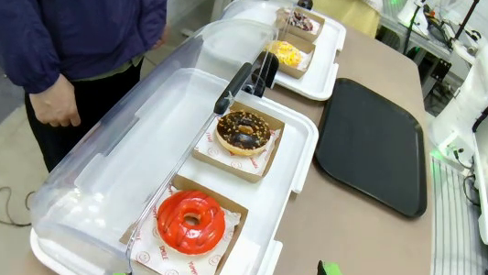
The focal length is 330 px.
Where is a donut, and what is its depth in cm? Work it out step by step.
Location: (191, 218)
Edge pixels: (157, 222), (224, 222)
Size in the image = 224 - 157 = 67 px
Real size ≈ 8.8 cm
Depth = focal length · real size / size in the image = 330 · 8.8 / 67 = 43.3 cm
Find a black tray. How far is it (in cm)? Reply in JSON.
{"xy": [370, 148], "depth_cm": 63.2}
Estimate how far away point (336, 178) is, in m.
0.56
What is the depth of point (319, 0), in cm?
145.9
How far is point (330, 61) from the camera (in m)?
0.78
